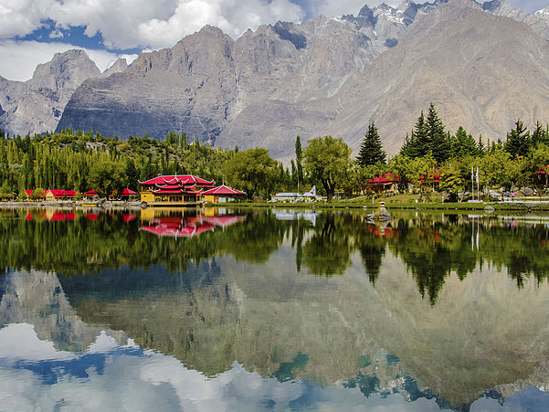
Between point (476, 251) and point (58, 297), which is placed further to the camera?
point (476, 251)

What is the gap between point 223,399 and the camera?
25.9 ft

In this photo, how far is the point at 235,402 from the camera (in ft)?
25.6

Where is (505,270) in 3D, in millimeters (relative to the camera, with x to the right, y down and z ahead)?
(8404, 2358, 18489)

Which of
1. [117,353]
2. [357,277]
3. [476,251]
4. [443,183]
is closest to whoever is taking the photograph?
[117,353]

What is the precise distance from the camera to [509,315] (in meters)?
12.4

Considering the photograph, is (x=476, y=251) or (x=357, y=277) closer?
(x=357, y=277)

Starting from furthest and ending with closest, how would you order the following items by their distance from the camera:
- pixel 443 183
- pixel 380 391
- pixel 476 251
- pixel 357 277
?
pixel 443 183 > pixel 476 251 > pixel 357 277 > pixel 380 391

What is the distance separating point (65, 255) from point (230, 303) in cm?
1271

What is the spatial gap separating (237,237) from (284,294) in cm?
1689

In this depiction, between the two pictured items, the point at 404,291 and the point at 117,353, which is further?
the point at 404,291

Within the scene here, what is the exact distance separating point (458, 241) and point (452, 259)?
751 cm

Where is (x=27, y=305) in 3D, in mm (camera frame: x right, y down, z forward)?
(-6599, 2663, 13174)

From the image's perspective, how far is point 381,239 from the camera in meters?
29.6

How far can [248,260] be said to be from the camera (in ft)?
69.7

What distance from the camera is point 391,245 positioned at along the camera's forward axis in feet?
87.4

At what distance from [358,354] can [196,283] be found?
753 cm

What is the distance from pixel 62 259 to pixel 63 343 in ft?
39.2

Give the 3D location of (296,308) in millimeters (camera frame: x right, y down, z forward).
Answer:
(556, 2634, 12922)

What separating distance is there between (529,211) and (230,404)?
2177 inches

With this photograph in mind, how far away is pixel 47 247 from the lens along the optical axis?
26166mm

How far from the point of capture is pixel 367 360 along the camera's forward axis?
31.2 feet

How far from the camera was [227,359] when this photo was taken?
9.45 m
